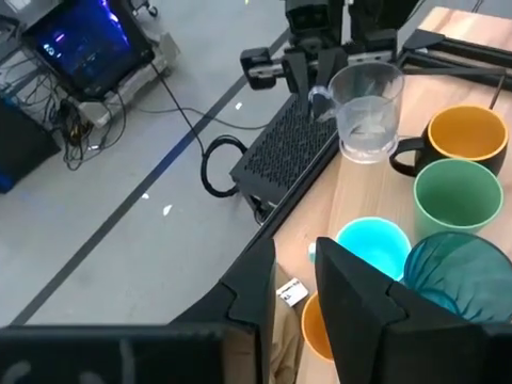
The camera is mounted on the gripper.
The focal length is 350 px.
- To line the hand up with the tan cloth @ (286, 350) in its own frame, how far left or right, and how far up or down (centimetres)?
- The alignment correction needed for the tan cloth @ (286, 350) in the tool frame is 1.8 cm to the right and 28.1 cm down.
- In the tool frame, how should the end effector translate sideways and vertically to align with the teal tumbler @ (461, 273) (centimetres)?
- The in-plane displacement from the gripper axis to the teal tumbler @ (461, 273) amounts to 19.3 cm to the right and 14.1 cm down.
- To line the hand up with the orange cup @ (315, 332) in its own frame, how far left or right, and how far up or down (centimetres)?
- The alignment correction needed for the orange cup @ (315, 332) in the gripper frame is 4.3 cm to the right and 20.5 cm down.
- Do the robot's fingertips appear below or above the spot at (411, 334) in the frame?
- The robot's fingertips appear above the spot at (411, 334) in the frame.
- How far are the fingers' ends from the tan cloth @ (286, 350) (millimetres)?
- Something like 375 mm.
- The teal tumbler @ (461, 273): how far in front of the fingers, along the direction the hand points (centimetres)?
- Something like 20.8 cm.
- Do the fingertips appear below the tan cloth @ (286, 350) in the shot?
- No.
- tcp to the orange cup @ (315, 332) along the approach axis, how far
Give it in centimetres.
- Around 19.6 cm to go.
